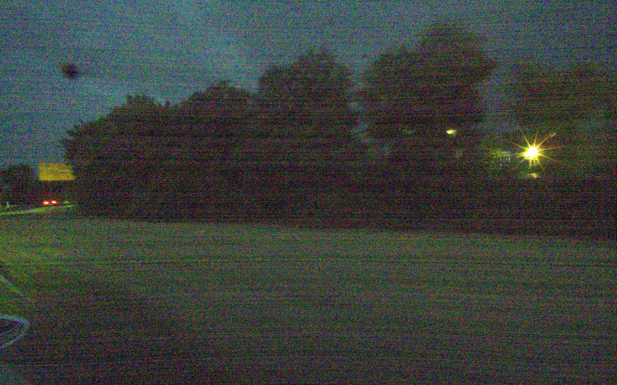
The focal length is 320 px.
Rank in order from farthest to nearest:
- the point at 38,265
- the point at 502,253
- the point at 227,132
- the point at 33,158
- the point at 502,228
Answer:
the point at 33,158, the point at 227,132, the point at 502,228, the point at 502,253, the point at 38,265

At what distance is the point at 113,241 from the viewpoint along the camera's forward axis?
1175cm

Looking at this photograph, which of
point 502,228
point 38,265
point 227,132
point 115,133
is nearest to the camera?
point 38,265

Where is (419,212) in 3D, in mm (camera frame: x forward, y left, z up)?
(17777, -6211, -787)

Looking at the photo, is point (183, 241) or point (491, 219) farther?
point (491, 219)

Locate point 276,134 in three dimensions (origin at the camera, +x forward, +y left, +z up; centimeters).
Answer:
(2028, 208, 397)

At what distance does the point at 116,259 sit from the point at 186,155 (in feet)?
63.5

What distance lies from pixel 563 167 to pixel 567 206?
1.69 metres

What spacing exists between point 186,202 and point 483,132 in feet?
75.4

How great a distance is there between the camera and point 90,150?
3391 centimetres

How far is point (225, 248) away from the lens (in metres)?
9.52

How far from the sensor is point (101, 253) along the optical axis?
9216 millimetres

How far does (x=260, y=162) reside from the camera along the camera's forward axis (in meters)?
20.4

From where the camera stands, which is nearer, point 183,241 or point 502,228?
point 183,241

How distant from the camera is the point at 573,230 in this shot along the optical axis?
1437 centimetres

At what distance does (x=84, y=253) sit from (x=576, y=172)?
62.5 ft

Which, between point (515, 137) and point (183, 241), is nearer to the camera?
point (183, 241)

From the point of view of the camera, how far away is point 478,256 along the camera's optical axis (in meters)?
8.40

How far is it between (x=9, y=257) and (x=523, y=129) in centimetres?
2423

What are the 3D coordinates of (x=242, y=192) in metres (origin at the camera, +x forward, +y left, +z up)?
(24.53, 5.18, 0.40)

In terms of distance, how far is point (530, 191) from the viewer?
15574mm

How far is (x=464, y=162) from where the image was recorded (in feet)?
63.8

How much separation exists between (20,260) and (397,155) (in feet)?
52.4
